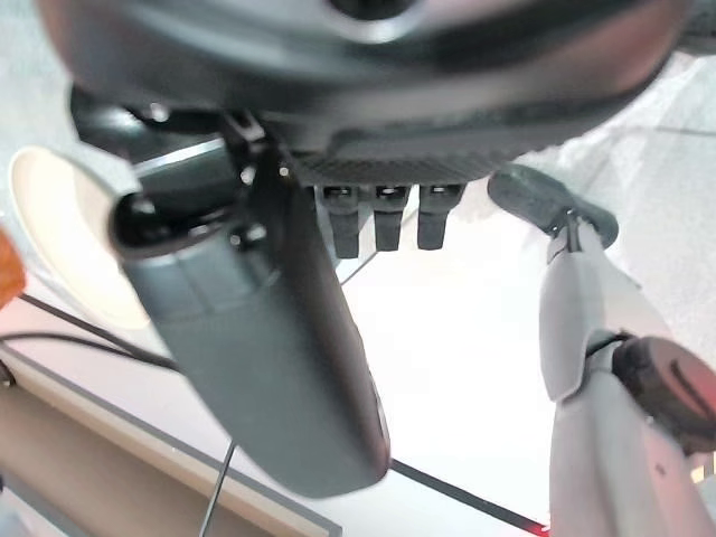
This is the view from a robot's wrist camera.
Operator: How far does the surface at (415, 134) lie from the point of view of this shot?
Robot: 5.1 centimeters
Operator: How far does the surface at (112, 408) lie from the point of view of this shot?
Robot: 108.2 centimeters
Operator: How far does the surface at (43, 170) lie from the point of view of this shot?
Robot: 27.2 centimeters
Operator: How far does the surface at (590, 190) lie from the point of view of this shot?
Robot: 50.7 centimeters
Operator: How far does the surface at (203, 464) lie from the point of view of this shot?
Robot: 96.6 centimeters
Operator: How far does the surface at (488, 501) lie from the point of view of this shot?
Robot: 88.9 centimeters
